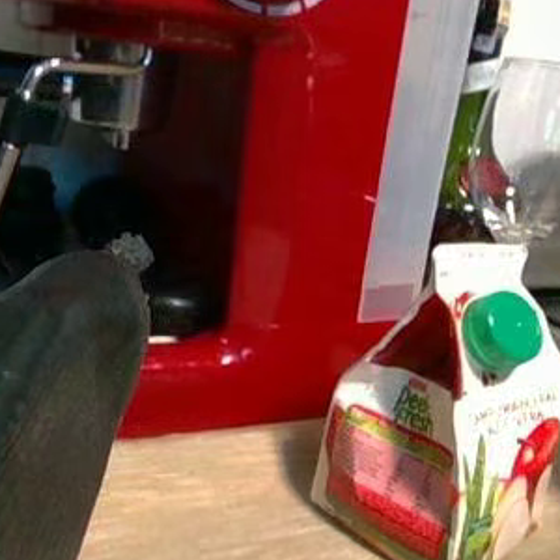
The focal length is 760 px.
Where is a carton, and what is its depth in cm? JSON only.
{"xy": [441, 441], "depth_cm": 26.6}
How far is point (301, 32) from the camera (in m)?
0.326
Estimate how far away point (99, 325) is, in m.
0.081
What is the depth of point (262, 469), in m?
0.316
